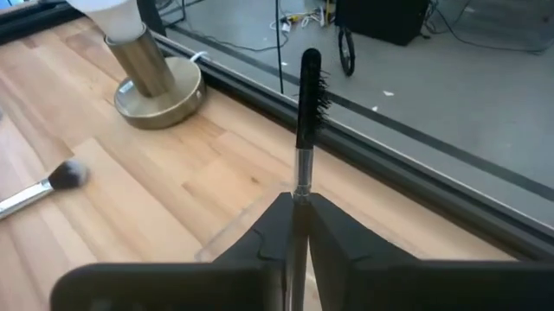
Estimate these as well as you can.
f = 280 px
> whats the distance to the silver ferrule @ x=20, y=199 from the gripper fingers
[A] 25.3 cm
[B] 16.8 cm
A
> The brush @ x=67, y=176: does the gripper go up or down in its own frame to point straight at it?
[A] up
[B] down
B
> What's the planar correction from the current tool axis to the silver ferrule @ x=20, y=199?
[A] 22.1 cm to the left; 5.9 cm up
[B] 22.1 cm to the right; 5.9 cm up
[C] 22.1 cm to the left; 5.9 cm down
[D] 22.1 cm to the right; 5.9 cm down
C
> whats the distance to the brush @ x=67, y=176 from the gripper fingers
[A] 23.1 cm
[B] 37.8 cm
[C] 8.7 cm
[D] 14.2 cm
A
